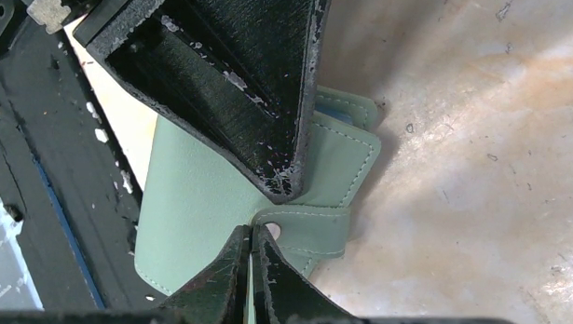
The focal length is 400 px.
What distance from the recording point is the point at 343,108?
5.85 inches

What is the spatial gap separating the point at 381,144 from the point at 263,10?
0.198ft

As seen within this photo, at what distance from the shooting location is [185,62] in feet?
0.38

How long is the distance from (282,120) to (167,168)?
2.28 inches

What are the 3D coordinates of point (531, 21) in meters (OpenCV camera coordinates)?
(0.077, -0.044, 0.132)

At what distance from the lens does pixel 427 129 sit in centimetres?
14.8

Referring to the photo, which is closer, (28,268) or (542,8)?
(542,8)

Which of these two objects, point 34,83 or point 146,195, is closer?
point 146,195

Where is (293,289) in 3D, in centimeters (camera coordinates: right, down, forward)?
(0.2, 2.8, 8.7)

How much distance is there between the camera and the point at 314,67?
11.2 centimetres

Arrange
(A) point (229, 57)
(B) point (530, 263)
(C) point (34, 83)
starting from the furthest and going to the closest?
(C) point (34, 83), (B) point (530, 263), (A) point (229, 57)

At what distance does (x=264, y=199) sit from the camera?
0.15 meters

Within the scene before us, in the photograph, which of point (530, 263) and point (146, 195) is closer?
point (530, 263)

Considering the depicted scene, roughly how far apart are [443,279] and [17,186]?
0.26 meters

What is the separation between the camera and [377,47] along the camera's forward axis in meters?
0.15

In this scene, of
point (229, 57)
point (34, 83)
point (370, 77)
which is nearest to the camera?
point (229, 57)

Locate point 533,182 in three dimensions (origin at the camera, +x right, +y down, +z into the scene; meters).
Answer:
(0.080, 0.007, 0.134)

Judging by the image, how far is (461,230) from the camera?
14.5 centimetres

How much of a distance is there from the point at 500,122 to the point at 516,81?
0.01m

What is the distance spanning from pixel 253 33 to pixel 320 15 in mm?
20

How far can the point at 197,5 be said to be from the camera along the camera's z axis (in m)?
0.11

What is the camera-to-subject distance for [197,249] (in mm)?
168

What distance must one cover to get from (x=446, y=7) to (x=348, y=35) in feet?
0.11
